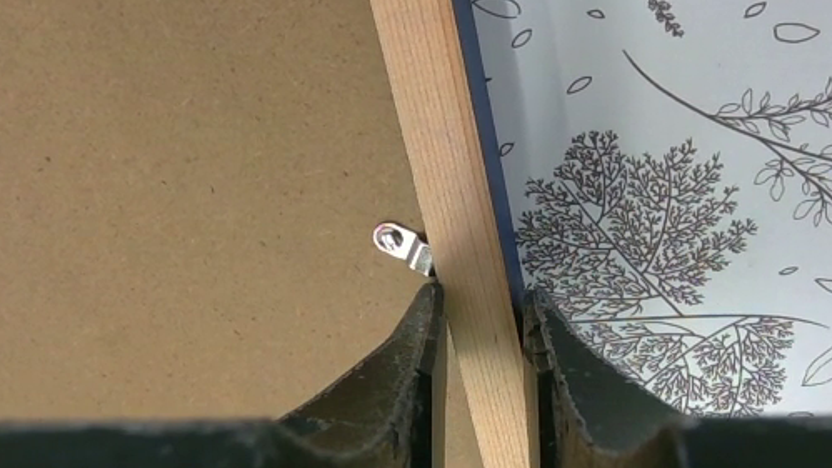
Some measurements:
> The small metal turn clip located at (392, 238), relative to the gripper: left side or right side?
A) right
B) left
B
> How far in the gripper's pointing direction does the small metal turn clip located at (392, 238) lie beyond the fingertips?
15 mm
